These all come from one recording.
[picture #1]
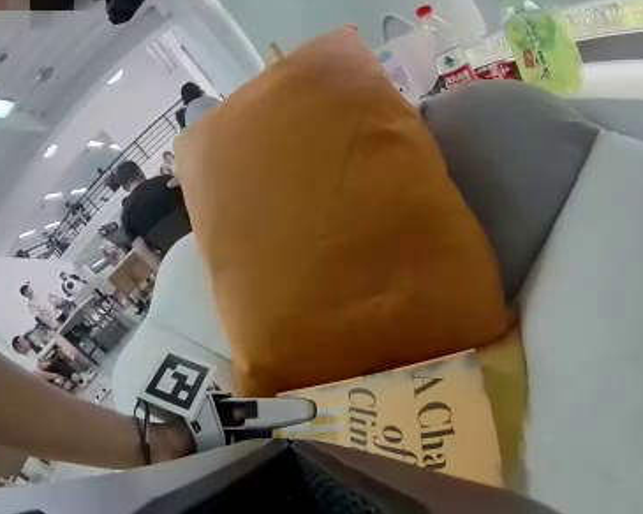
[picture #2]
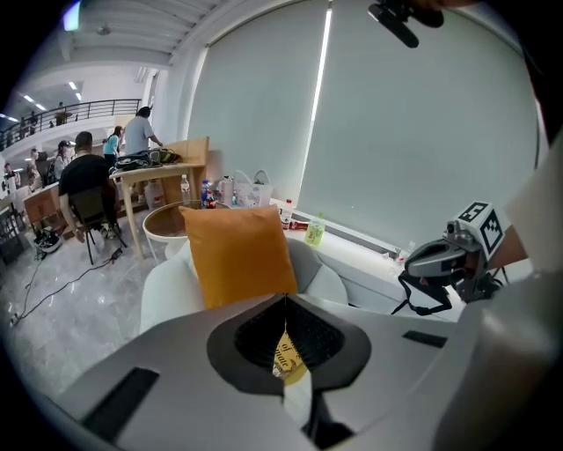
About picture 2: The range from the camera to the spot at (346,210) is 79 cm.
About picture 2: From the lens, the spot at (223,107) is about 101 cm away.
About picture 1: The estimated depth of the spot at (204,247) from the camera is 35 cm.
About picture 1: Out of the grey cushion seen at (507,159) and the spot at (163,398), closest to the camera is the spot at (163,398).
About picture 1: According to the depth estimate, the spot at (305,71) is 33 cm from the camera.
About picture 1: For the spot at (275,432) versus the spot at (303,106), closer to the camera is the spot at (275,432).
